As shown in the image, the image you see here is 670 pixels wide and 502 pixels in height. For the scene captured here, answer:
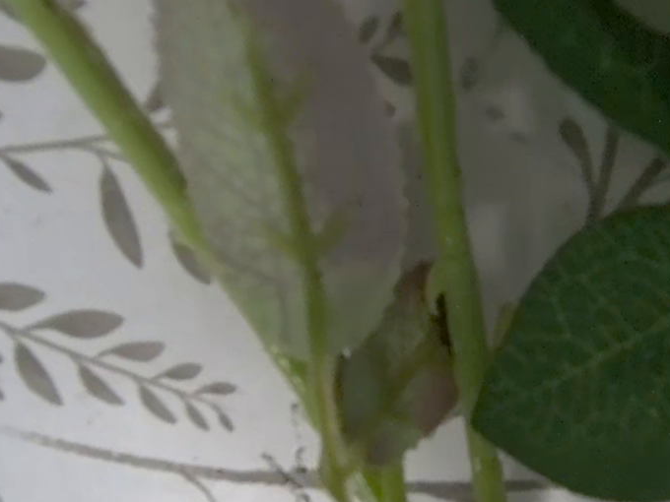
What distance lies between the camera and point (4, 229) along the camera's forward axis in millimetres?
102

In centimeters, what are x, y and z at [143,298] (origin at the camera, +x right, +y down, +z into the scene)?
(-2.4, 0.7, 10.0)

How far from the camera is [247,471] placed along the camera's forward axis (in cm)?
10.2

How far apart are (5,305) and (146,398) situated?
0.068ft

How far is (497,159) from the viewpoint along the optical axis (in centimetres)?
8.7

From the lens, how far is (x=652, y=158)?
0.270ft

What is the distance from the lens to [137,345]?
10.1cm

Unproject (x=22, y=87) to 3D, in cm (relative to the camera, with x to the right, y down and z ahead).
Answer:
(-3.6, -1.8, 9.8)

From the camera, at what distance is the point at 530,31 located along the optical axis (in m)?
0.074

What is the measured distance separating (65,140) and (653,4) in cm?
7.3

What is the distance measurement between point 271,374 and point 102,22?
0.148 feet

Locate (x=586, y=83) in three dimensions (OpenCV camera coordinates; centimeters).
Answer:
(2.8, -1.8, 7.2)

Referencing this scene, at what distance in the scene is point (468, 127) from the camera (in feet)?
0.284

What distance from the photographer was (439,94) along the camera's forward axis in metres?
0.084

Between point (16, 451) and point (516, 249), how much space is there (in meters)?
0.077

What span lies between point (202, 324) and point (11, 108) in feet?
0.108

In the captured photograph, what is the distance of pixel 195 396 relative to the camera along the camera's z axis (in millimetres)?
101
